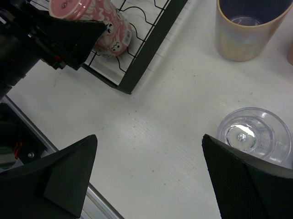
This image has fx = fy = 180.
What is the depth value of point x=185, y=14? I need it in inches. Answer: 14 in
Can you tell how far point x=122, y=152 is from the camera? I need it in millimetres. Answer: 370 mm
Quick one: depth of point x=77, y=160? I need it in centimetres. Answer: 11 cm
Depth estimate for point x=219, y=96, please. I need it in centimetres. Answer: 32 cm
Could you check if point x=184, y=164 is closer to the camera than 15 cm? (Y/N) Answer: N
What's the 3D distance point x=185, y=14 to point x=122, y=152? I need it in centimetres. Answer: 31 cm
